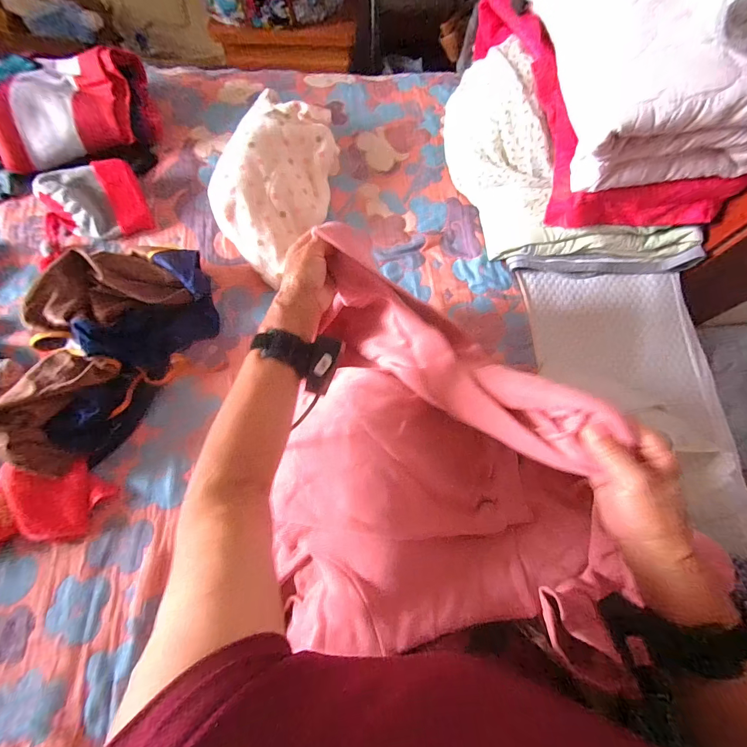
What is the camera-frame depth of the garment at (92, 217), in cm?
66.2
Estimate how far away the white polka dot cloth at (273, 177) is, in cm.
67.3
